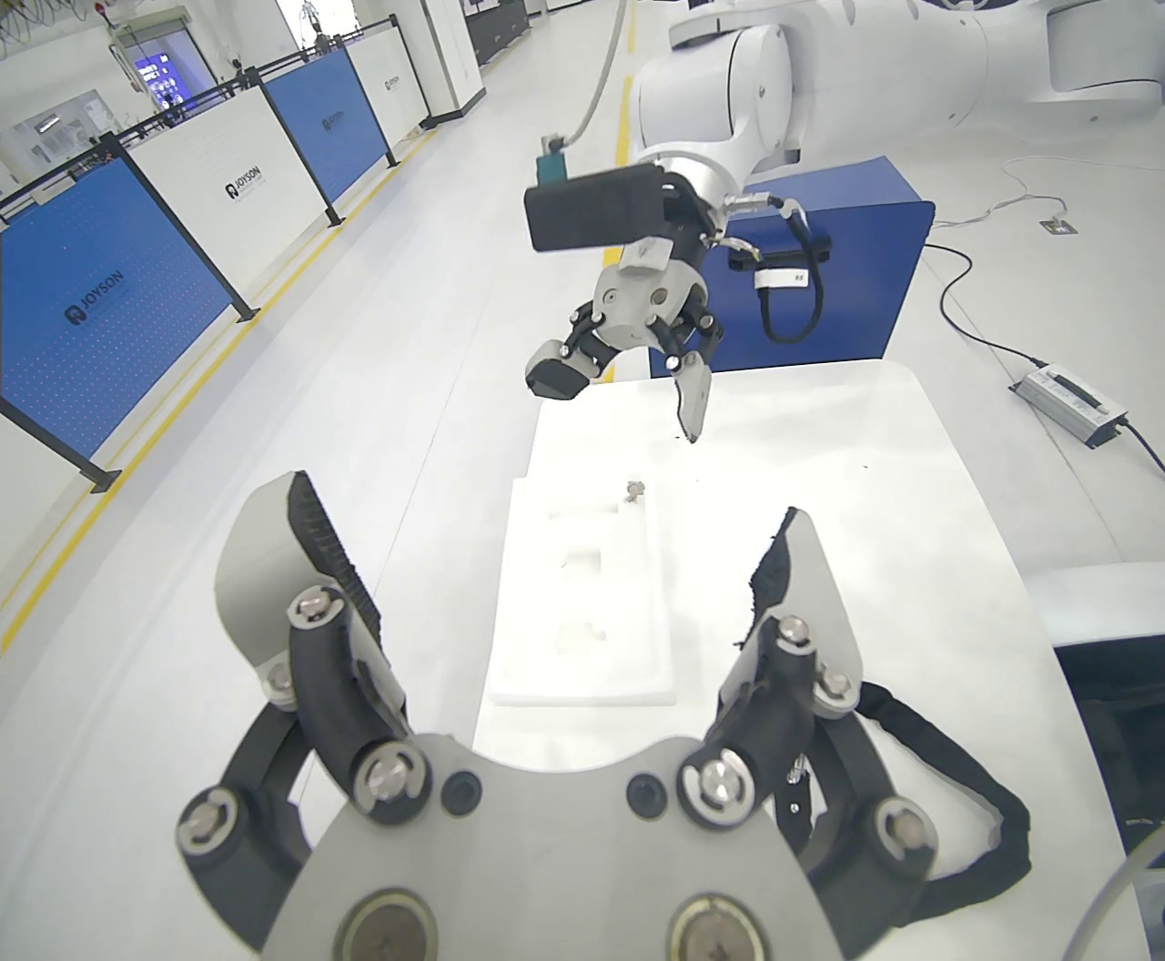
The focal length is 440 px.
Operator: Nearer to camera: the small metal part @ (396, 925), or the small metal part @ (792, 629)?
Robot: small metal part @ (396, 925)
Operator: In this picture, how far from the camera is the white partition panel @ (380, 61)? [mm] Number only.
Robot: 4259
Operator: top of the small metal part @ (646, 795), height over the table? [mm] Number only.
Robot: 439
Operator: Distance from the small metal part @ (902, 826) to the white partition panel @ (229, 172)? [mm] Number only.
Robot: 4146
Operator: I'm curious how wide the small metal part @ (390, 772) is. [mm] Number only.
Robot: 10
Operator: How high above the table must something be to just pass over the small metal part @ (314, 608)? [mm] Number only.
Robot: 448
